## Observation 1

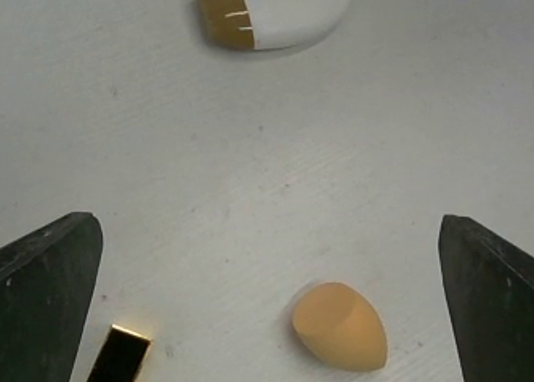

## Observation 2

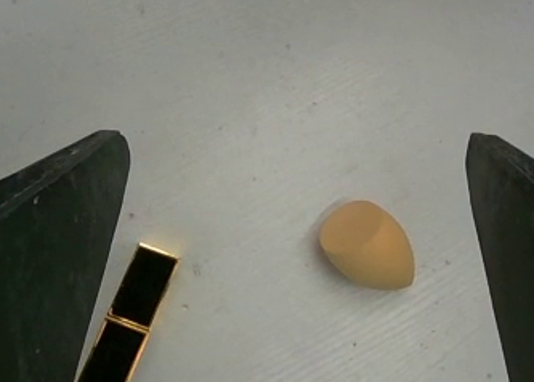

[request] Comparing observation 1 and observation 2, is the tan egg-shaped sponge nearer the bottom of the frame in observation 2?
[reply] no
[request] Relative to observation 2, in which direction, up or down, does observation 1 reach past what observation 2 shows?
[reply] up
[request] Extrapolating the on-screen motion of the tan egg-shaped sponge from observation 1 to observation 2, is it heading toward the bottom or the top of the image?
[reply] the top
